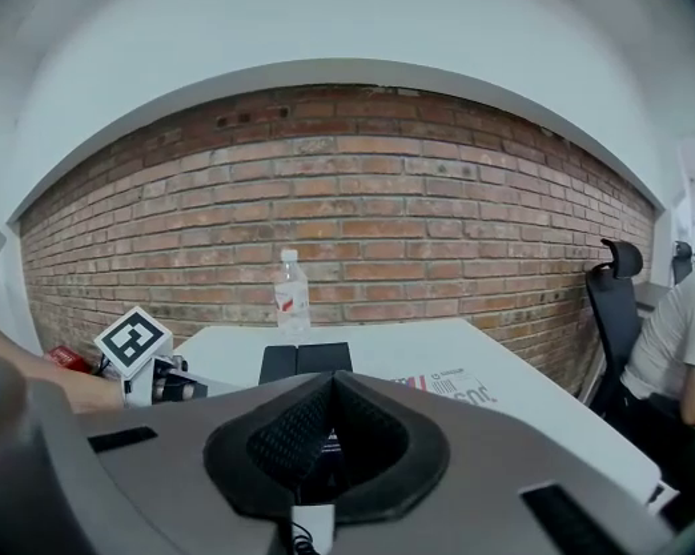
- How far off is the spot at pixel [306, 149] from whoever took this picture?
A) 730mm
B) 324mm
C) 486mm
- C)
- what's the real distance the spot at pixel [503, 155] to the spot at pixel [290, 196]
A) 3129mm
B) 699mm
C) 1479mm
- B)
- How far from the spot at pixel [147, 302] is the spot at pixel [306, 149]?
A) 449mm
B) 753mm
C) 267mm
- B)
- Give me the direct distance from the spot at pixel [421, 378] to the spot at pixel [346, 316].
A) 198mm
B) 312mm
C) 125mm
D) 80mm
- B)
